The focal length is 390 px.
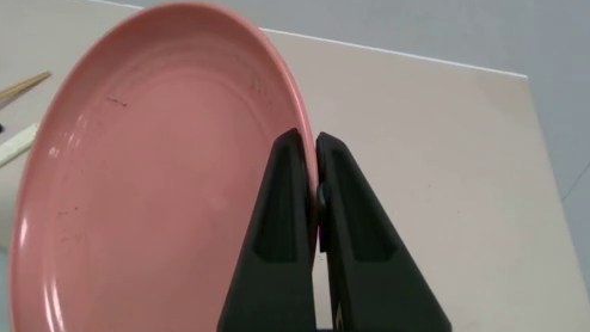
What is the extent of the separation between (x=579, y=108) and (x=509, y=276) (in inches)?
18.24

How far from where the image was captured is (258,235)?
0.08m

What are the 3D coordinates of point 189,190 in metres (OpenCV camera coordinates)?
(-0.042, 0.010, 0.154)

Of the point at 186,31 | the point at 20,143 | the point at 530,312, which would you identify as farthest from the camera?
the point at 20,143

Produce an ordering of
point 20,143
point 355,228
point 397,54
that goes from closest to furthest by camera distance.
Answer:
point 355,228 < point 20,143 < point 397,54

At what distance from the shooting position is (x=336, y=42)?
2.403ft

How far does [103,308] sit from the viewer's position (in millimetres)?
164

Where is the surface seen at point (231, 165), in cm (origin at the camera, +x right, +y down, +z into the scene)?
(-2.4, 0.0, 14.4)

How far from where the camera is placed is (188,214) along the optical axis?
0.15m

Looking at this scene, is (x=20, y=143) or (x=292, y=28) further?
(x=292, y=28)

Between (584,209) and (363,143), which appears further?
(584,209)

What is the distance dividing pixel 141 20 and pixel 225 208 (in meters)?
0.08

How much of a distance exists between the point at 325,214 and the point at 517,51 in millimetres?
673

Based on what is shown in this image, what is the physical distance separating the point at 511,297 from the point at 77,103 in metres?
0.35

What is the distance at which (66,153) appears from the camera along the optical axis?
180mm

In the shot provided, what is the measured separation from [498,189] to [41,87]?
0.63 meters

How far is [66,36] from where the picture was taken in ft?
2.33

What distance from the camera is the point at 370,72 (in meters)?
0.65

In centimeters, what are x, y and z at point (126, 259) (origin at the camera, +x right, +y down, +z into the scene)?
(-7.2, 4.0, 16.4)

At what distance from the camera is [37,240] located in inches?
7.00

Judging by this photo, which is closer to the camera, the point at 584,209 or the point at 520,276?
the point at 520,276

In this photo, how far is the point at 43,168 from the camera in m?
0.18
